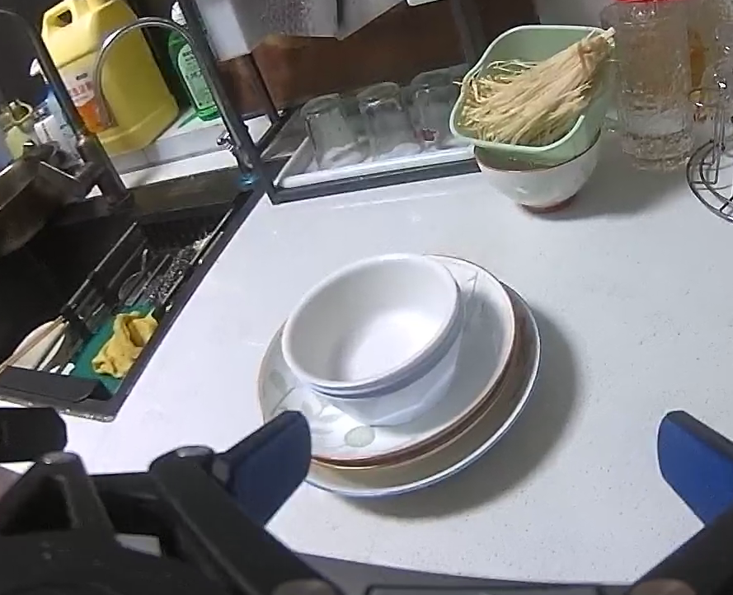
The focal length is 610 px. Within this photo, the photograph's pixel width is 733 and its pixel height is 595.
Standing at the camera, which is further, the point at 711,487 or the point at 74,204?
the point at 74,204

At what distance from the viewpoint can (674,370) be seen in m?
0.363

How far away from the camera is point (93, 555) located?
6.2 cm

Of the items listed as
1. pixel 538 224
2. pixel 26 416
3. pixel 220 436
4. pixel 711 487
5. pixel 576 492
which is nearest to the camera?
pixel 711 487

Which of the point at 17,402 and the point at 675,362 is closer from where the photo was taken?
the point at 675,362

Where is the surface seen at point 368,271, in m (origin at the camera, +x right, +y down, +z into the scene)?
(0.002, -0.019, 0.437)

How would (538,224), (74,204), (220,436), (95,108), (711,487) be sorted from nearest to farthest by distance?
(711,487), (220,436), (538,224), (95,108), (74,204)

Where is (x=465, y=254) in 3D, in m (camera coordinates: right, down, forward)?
(0.088, -0.039, 0.536)

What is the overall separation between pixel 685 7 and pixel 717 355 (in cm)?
35.2

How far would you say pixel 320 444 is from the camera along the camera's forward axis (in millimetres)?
390

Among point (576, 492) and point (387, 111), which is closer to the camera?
point (576, 492)

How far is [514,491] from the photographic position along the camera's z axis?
13.64 inches

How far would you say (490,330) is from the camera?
1.294 ft

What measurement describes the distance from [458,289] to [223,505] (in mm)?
304

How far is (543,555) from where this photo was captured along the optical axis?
30.9 centimetres

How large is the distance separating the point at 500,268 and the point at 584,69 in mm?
181

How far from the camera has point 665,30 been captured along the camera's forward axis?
0.456m

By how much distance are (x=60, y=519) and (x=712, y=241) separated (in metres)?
0.488

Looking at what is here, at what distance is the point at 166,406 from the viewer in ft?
1.725

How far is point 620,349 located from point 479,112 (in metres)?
0.252

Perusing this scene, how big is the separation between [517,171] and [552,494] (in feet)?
0.882

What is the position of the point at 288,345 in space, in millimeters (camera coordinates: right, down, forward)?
(-52, 31, 396)

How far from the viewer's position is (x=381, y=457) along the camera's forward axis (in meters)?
0.345
